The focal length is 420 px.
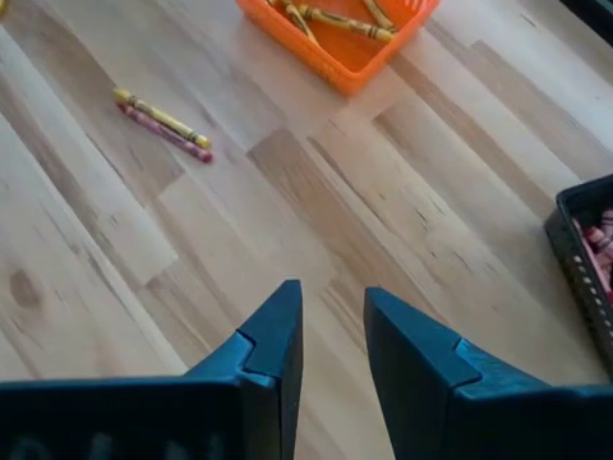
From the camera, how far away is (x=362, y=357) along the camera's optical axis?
0.29 metres

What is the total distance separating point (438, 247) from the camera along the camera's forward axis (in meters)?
0.30

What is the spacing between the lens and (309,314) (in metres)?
0.30

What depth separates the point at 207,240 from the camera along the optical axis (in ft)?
1.03

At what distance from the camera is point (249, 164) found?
12.69 inches

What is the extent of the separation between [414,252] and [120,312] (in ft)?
0.73

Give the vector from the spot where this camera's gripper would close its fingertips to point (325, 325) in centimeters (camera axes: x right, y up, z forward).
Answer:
(0.3, -4.9, 18.8)

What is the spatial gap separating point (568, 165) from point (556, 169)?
1.0 cm

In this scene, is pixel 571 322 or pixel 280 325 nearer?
pixel 280 325

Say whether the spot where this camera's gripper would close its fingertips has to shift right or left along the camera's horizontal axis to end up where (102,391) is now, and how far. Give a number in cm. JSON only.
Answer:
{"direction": "left", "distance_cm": 2.8}

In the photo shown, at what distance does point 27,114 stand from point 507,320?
409mm

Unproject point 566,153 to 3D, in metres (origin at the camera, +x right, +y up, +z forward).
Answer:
(0.196, 0.057, 0.312)

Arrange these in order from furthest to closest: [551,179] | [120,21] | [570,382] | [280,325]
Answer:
[120,21] > [551,179] > [570,382] > [280,325]

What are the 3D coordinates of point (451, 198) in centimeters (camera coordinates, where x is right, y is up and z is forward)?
(10.8, 2.3, 31.0)

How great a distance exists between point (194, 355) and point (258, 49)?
0.25 meters

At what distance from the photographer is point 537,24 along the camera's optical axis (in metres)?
0.33

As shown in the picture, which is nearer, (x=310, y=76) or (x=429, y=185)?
(x=429, y=185)

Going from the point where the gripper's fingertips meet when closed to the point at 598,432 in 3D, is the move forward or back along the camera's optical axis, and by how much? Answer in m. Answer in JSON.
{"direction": "back", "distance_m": 0.072}

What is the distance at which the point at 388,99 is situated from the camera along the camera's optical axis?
0.33m

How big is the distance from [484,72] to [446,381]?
32.7 centimetres

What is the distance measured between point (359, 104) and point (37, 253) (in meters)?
0.28

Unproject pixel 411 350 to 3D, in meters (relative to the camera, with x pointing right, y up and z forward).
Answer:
(0.019, -0.021, 0.074)

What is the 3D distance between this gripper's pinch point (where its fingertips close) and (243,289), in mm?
205

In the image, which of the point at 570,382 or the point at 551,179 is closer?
the point at 570,382

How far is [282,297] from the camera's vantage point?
95 mm

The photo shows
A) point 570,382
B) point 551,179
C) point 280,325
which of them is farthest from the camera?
point 551,179

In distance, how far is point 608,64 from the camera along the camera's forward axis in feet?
1.06
